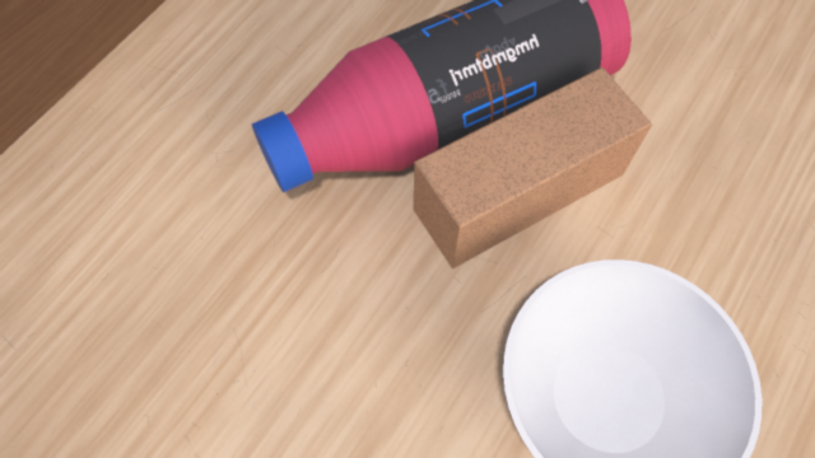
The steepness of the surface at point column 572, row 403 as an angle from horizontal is 0°.
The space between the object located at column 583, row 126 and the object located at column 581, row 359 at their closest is 31 millimeters.
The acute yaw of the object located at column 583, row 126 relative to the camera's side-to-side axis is 30°.
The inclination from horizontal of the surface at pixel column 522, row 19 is 9°.
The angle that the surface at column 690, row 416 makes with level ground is 47°.
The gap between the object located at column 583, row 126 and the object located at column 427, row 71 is 5 millimeters.
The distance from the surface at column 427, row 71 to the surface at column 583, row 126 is 64 millimeters.
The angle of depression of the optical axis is 65°.
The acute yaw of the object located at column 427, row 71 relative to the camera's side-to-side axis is 28°.
